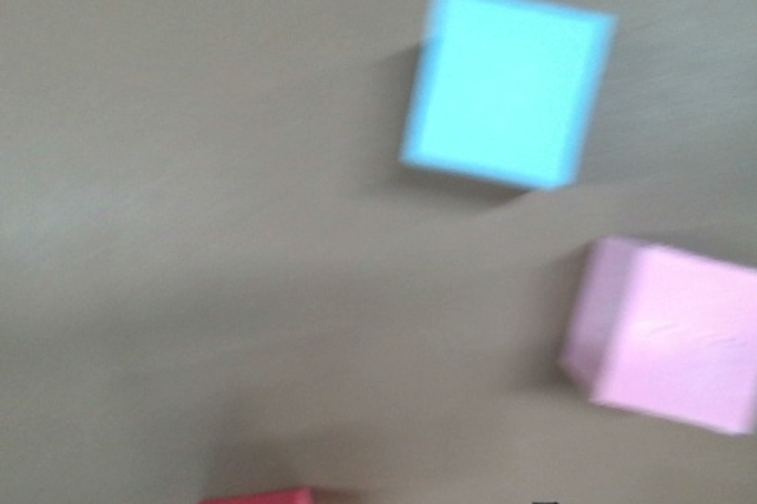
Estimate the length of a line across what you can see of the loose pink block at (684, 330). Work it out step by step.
True span ≈ 6.4 cm
Endpoints: (663, 417), (702, 256)
Span in the image = sqrt((702 - 663)^2 + (417 - 256)^2) = 166 px
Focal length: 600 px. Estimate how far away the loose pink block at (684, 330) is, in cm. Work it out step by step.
Distance from the camera = focal length * true span / span in the image = 600 * 6.4 / 166 = 23.1 cm
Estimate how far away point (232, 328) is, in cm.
29.5
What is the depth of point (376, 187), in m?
0.28
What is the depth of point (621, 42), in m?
0.26
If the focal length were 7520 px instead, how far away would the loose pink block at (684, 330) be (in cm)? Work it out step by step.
Distance from the camera = focal length * true span / span in the image = 7520 * 6.4 / 166 = 289.9 cm
